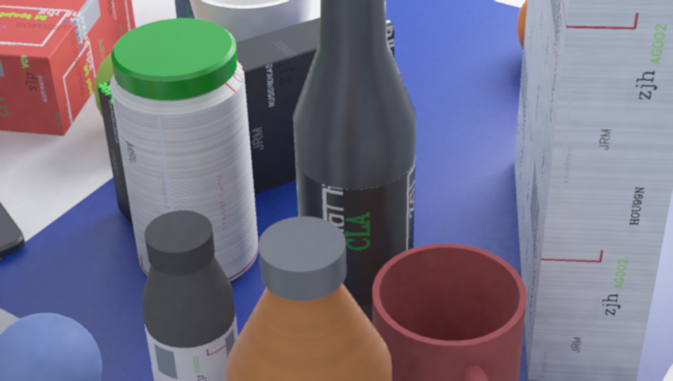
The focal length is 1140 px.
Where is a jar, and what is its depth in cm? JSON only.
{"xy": [186, 132], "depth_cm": 59.2}
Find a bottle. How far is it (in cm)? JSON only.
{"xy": [186, 300], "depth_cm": 50.8}
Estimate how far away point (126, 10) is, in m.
0.898
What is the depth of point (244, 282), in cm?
66.9
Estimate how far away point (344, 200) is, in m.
0.551
